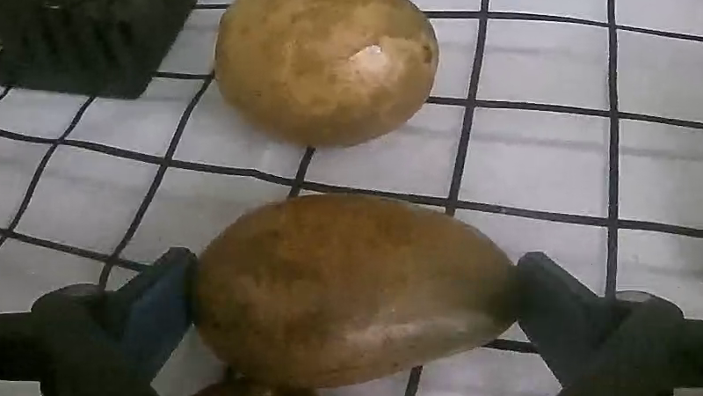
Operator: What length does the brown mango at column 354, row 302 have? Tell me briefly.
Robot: The length of the brown mango at column 354, row 302 is about 6.3 centimeters.
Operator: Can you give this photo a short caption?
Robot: A dark gripper closes around a smooth brown oval object on a white surface with a black grid, with another like it behind.
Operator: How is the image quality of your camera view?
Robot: Somewhat soft and grainy, with dull lighting
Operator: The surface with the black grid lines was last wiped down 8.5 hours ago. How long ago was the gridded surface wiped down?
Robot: 8.5 hours ago
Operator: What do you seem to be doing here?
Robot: Grasping a brown oval object
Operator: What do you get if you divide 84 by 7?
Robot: Dividing 84 by 7 gives 12.
